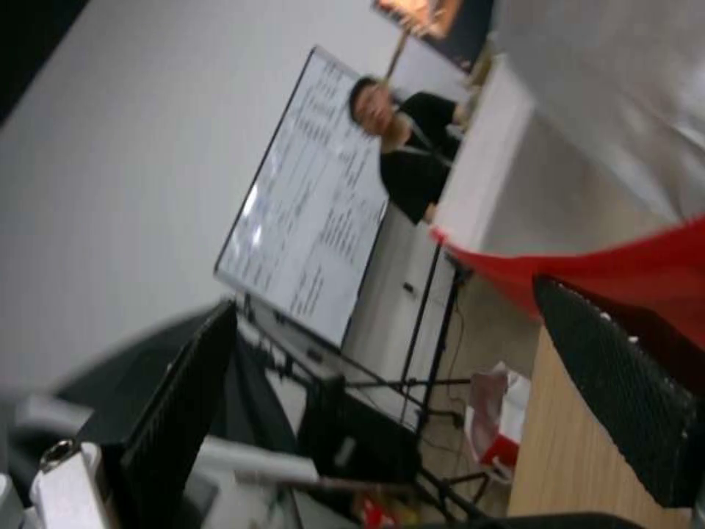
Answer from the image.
Input: ok so pixel <48, 412> and pixel <40, 150>, which one is further away from the camera in this shot
Output: pixel <40, 150>
Input: Does the gap between the lens and pixel <432, 340> exceed 2 m? Yes or no?
Output: yes
Input: Camera distance of pixel <35, 289>? In m, please.
Output: 2.19 m
Input: What depth would a depth sensor at the camera report for pixel <139, 481>? In m, please.
Output: 0.07 m
